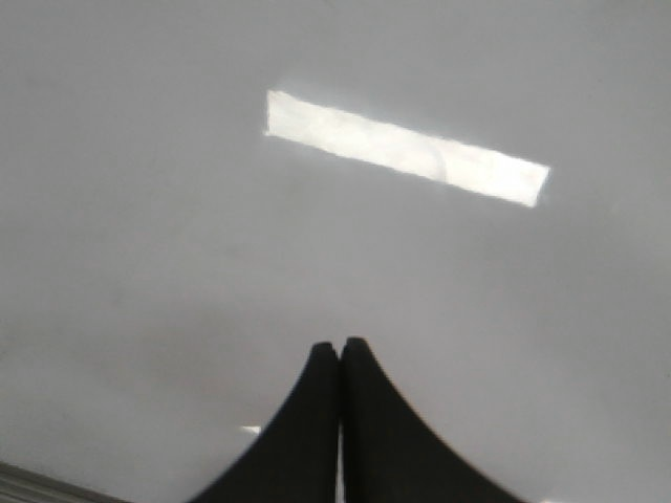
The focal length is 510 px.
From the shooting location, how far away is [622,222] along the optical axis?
209mm

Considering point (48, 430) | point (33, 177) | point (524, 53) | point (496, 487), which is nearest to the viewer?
point (496, 487)

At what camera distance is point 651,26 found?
0.772 ft

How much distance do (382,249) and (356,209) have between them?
0.063 ft

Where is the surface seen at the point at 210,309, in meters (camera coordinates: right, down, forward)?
(-0.048, 0.026, 0.190)

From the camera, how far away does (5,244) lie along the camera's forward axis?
19.2 centimetres

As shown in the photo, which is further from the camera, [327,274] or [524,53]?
[524,53]

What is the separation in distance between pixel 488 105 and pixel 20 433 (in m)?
0.216

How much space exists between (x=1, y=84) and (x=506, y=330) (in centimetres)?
22.3

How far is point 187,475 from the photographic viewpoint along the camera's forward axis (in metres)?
0.175

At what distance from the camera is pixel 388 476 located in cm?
6.6

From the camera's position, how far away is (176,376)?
18.3cm

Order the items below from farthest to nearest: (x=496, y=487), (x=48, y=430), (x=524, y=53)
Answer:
(x=524, y=53), (x=48, y=430), (x=496, y=487)

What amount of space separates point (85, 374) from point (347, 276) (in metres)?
0.099

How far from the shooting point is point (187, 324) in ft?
0.616

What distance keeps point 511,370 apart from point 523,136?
0.316 feet

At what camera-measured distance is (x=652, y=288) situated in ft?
0.664

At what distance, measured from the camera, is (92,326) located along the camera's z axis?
0.186 meters

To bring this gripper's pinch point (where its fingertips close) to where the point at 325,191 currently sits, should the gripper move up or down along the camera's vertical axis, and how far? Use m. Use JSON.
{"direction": "up", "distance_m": 0.052}

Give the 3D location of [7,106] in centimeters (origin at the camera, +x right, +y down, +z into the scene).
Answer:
(-13.2, -5.4, 20.6)

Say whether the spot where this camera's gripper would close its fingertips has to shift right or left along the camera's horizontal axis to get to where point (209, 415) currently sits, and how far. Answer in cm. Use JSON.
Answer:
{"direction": "left", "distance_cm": 4.6}

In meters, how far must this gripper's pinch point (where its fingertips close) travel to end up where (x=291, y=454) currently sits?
0.046

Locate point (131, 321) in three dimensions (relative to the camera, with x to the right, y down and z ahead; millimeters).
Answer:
(-75, 29, 187)

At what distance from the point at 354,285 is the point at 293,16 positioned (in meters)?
0.122

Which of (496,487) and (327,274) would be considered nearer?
(496,487)

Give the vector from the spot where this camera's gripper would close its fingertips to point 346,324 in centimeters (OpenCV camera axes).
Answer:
(0.2, 0.0, 7.4)

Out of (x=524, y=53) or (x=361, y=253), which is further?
(x=524, y=53)
